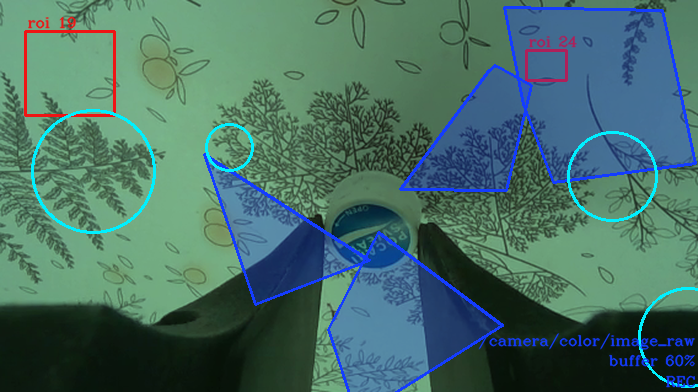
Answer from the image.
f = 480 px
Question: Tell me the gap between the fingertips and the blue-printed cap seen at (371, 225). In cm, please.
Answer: 0.6 cm

